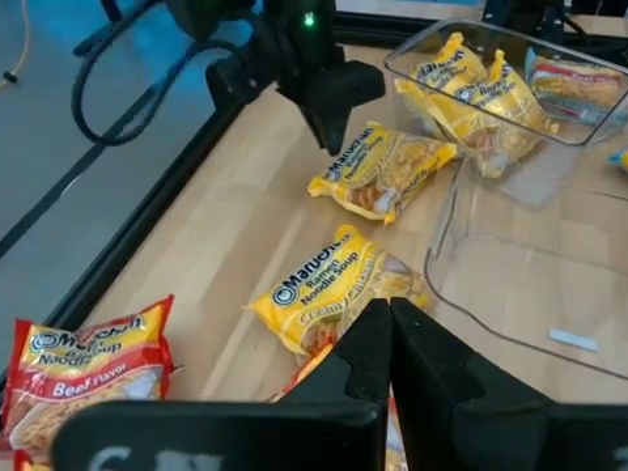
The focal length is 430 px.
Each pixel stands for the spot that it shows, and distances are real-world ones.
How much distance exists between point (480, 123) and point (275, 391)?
0.33 m

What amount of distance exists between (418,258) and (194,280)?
230mm

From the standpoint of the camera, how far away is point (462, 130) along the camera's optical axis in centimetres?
45.1

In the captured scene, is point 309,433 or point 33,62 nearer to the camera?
point 309,433

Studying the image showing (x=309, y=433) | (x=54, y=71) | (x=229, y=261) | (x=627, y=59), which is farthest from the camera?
(x=54, y=71)

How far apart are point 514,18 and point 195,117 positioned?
1877mm

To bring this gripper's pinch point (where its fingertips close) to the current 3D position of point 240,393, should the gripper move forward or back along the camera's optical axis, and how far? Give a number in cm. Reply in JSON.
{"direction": "forward", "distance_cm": 25.7}

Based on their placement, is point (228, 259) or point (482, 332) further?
point (228, 259)

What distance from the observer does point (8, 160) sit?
2.15m

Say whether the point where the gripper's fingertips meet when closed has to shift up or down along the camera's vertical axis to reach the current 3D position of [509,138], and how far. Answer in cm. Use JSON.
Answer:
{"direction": "up", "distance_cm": 11.7}

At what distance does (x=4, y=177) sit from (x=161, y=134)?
0.72 m

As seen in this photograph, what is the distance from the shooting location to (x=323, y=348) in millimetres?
315

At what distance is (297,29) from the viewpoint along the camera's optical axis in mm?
371

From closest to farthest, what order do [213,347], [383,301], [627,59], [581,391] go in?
1. [383,301]
2. [581,391]
3. [213,347]
4. [627,59]

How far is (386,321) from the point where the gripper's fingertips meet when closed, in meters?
0.02

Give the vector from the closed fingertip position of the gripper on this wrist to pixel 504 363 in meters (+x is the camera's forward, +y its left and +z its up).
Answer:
(0.242, -0.145, -0.089)

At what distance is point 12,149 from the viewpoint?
2.20 metres

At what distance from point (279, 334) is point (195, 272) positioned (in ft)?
0.44

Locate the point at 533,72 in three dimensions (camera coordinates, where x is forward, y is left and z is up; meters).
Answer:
(0.533, -0.287, 0.213)

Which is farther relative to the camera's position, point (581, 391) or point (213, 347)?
point (213, 347)

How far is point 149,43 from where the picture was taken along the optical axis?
276.6 centimetres

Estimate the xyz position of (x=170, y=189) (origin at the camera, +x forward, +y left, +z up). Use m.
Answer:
(0.513, 0.167, 0.054)

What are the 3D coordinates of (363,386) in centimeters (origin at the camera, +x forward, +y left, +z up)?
(6.1, -0.7, -2.2)

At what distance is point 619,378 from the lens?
0.33m

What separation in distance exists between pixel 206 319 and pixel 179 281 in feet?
0.19

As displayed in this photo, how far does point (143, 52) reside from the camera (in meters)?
2.70

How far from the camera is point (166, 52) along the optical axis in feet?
8.77
